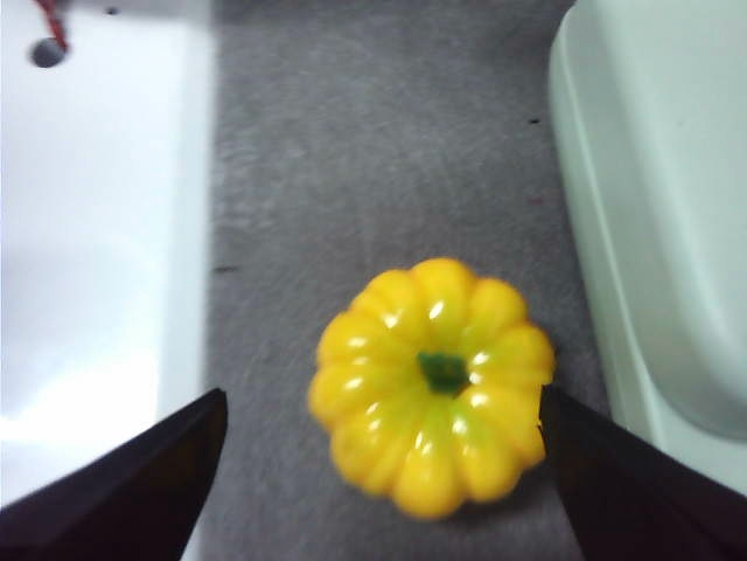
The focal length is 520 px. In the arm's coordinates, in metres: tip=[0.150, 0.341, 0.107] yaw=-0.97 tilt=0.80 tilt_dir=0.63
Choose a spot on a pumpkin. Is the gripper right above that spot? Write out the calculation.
Pumpkin: at (432, 379)
Going straight down, the gripper lands at: (388, 426)
Error right in the picture ≈ 0.013 m
Error up in the picture ≈ 0.013 m
Picture right, in the arm's axes = (cos(yaw), sin(yaw)) = (cos(-0.97), sin(-0.97)) = (0.565, -0.825)
Picture up, in the arm's axes = (-sin(yaw), cos(yaw)) = (0.825, 0.565)
Move = error right · picture right + error up · picture up = 0.013 · (0.565, -0.825) + 0.013 · (0.825, 0.565) = (0.018, -0.003) m
Target = tip + move = (0.150, 0.341) + (0.018, -0.003) = (0.168, 0.338) m
Length of the move = √(0.018² + (-0.003)²) = 0.018 m
Lined up (within 0.02 m)? 0.018 < 0.02, so yes
